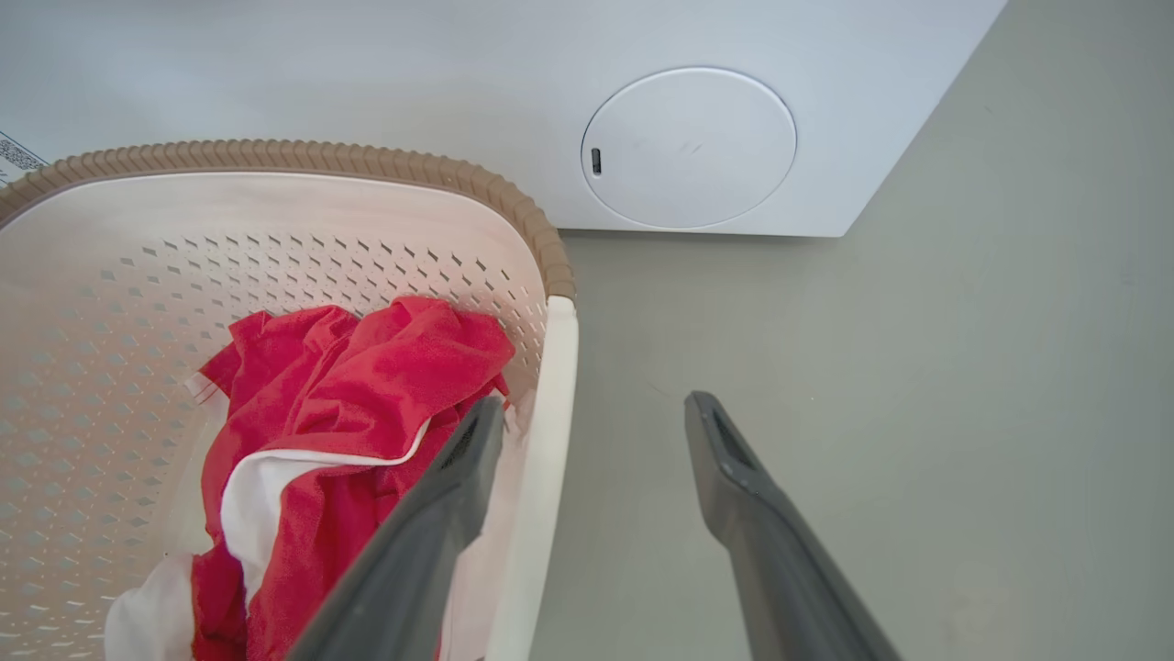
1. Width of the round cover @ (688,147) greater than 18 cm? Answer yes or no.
no
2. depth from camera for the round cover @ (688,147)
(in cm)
22.0 cm
